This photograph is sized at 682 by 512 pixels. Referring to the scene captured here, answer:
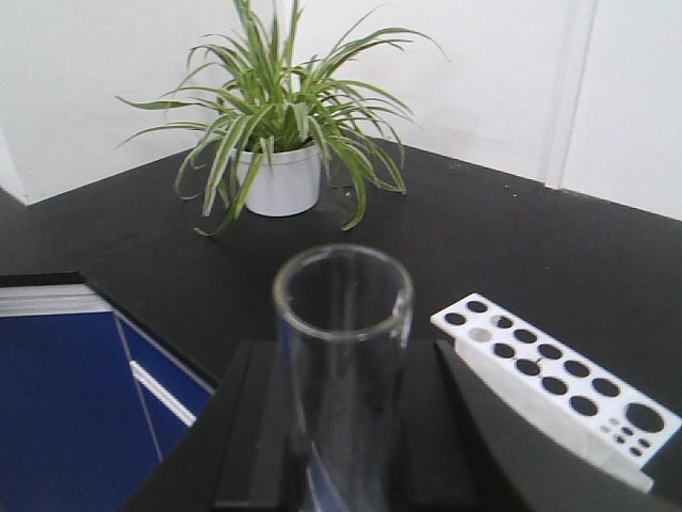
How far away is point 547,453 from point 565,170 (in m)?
1.003

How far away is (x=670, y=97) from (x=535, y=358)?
572 millimetres

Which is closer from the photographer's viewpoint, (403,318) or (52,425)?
(403,318)

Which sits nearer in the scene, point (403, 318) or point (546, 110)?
point (403, 318)

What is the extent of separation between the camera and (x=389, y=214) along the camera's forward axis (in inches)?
36.63

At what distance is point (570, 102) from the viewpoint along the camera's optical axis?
92.6cm

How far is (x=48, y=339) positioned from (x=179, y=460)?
95.4 cm

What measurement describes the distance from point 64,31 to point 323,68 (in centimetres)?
47.4

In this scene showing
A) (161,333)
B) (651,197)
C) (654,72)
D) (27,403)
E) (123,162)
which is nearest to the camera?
(161,333)

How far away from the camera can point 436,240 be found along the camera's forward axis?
85.5cm

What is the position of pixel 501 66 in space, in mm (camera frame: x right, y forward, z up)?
(298, 985, 321)

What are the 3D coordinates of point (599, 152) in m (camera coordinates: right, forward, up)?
(0.454, 0.933, 0.153)

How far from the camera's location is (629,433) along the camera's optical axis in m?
0.432

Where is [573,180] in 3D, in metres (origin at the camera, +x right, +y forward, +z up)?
(0.433, 0.986, 0.108)

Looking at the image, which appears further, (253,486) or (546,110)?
(546,110)

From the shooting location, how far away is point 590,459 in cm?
44.9

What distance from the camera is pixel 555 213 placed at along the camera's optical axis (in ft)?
3.009

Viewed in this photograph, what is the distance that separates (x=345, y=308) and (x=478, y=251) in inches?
29.37

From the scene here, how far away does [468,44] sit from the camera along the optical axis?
1012mm

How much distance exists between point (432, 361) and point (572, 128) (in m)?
0.950

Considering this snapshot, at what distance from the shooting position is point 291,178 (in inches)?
35.09

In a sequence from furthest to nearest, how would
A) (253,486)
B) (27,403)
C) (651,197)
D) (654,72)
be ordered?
(27,403) > (651,197) > (654,72) > (253,486)

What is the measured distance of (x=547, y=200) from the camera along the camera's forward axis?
3.160 feet
